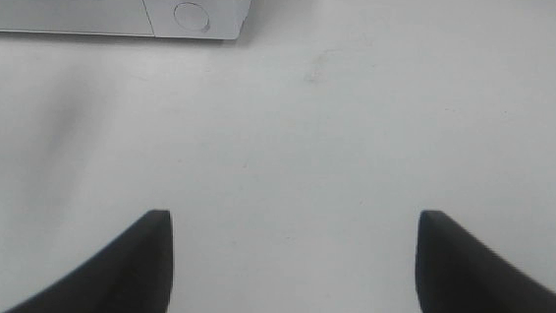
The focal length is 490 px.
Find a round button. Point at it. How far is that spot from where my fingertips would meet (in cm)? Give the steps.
Where the fingertips would meet: pixel (296, 243), depth ≈ 12.0 cm
Round button: pixel (192, 17), depth ≈ 50.8 cm
Ahead = object depth - fingertip depth = 50.8 - 12.0 = 38.8 cm
Right of the fingertips ≈ -10.8 cm
Down from the fingertips ≈ -13.3 cm
Straight-line distance = sqrt(ahead^2 + right^2 + down^2) = sqrt(38.8^2 + (-10.8)^2 + (-13.3)^2) = 42.4 cm
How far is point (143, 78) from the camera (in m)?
0.52
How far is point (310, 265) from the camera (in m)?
0.37
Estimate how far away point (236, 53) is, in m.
0.54
